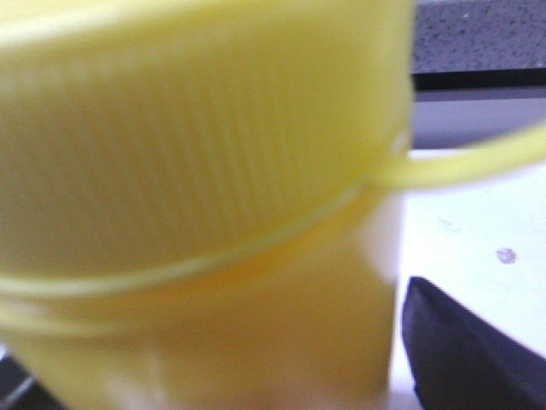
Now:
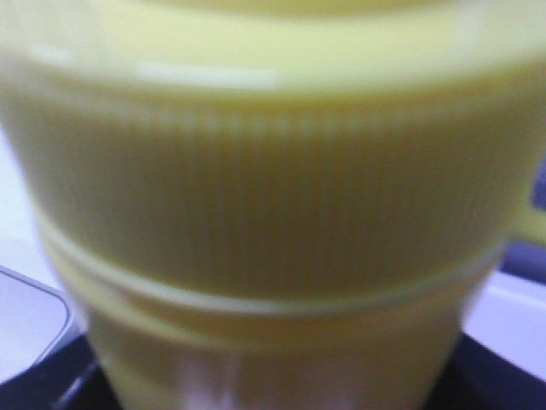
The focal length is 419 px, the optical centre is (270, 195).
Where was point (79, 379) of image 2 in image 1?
on the gripper
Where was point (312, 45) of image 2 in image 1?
out of view
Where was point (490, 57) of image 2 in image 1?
out of view
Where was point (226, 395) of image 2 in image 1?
on the gripper
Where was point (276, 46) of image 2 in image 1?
out of view
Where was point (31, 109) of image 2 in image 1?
out of view
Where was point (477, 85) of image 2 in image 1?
out of view
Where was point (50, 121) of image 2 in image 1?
out of view
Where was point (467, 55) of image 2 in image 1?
out of view
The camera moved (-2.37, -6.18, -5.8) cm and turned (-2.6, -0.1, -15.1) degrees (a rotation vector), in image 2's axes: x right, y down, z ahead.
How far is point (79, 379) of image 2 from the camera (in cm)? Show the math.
In image 1: it moves with the camera, so can't triangulate
Depth ≈ 4.7 cm
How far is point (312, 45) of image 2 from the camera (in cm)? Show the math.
In image 1: out of view, so can't triangulate
Depth ≈ 11.0 cm
